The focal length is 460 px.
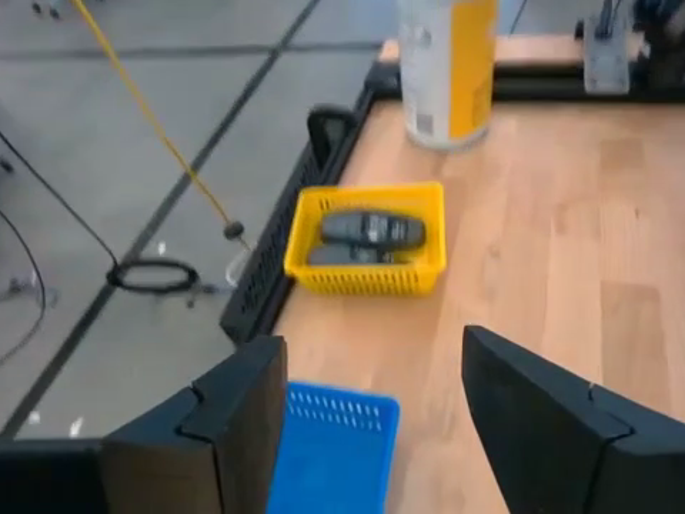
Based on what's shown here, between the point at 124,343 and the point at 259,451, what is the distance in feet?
5.38

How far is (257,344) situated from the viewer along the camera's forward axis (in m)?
0.10

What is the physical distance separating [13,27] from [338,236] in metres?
4.71

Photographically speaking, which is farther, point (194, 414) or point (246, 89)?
point (246, 89)

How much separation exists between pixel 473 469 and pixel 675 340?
0.21m

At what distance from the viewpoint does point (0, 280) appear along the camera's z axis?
6.028 feet

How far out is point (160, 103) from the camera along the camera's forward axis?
8.421 ft

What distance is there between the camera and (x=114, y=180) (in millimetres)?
2161

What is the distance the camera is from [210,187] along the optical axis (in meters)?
2.00

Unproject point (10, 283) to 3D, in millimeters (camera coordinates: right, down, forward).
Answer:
(-1338, 106, 1806)

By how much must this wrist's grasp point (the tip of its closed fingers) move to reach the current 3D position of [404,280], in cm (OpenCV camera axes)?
(5.2, 0.2, 33.5)

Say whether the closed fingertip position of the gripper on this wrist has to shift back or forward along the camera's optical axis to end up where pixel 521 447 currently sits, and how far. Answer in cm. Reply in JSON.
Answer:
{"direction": "back", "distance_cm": 3.0}

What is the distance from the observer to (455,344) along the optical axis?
42.9 centimetres

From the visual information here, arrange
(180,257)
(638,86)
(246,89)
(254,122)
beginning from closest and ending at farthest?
(638,86) → (180,257) → (254,122) → (246,89)

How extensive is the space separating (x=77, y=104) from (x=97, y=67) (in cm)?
46.7

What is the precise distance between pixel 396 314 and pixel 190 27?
11.132 feet

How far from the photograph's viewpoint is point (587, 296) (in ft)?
1.44

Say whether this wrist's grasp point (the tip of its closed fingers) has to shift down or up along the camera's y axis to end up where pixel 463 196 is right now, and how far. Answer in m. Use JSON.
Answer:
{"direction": "up", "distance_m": 0.091}

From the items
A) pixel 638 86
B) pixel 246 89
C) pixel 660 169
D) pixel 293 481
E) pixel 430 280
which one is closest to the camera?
pixel 293 481

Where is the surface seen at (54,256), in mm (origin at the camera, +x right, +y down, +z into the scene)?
(-1200, -3, 1879)

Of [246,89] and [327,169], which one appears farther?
[246,89]

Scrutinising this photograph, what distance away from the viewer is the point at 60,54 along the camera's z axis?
3303 millimetres

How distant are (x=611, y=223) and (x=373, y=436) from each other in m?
0.33

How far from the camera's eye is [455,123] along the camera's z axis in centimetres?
56.8

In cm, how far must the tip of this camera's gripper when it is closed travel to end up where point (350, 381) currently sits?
32.7

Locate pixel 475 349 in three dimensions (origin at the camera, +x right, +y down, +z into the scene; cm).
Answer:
(2.8, 1.9, 9.8)

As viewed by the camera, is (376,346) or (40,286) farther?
(40,286)
